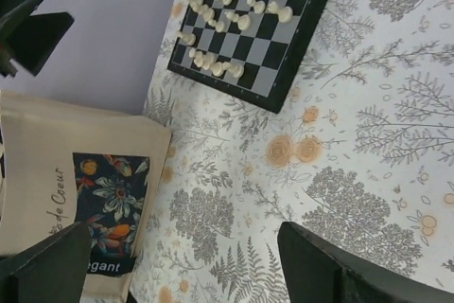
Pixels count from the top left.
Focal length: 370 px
### How much more forward travel do the fingers need to be level with the white pawn at [259, 7]?
A) 39.3 cm
B) 13.7 cm
C) 19.5 cm
D) 27.7 cm
A

### How much more forward travel do the fingers need to be level with the board at [270, 49]?
A) 18.0 cm
B) 33.3 cm
B

### Where does the white pawn at [259, 7] sit, left or right, with respect to the gripper?
A) left
B) right
B

### what sideways move puts the gripper in line with the board at [270, 49]?
A) 10.5 cm right
B) 10.5 cm left
A

